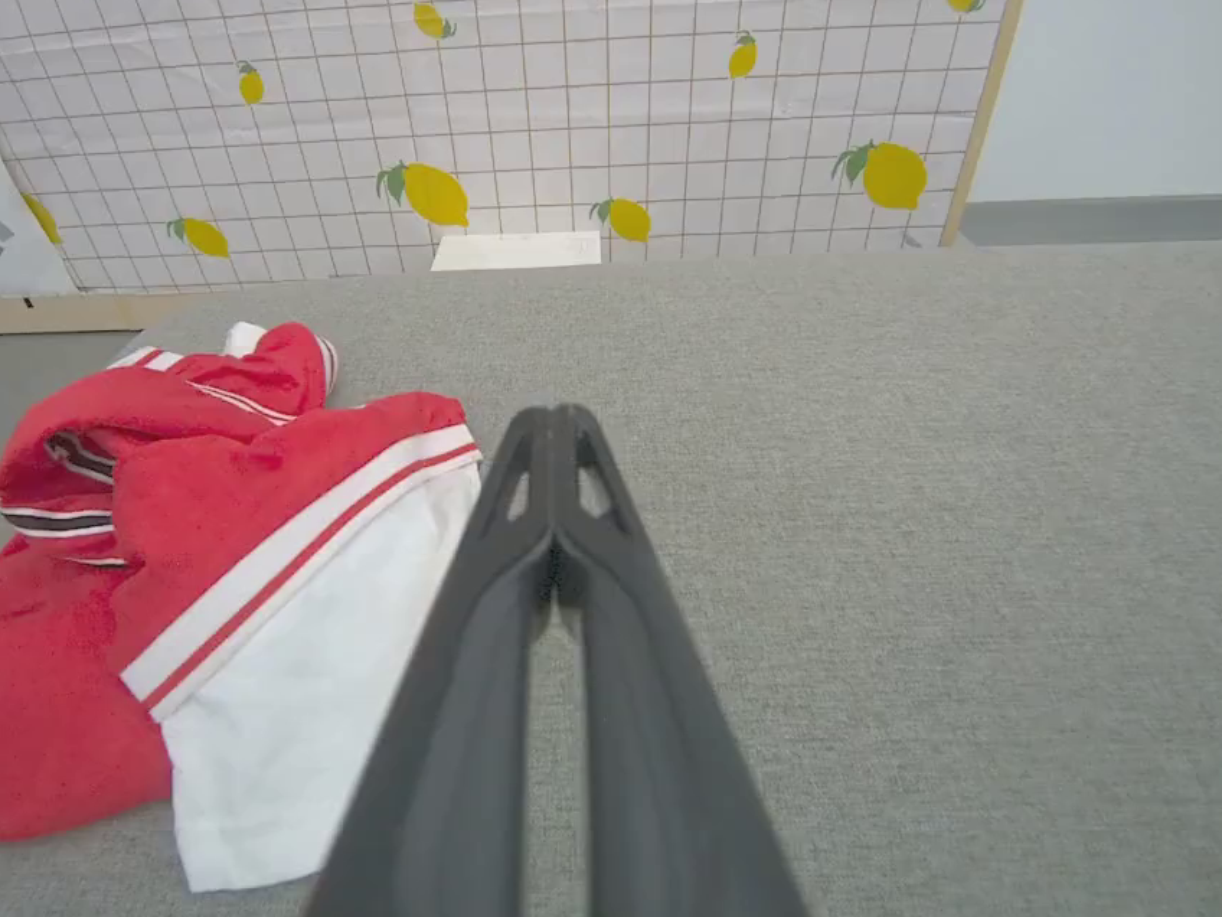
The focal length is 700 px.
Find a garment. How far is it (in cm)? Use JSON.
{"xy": [235, 516], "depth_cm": 20.5}
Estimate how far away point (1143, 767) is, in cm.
18.3
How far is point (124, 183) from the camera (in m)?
0.942
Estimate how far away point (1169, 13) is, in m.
0.907
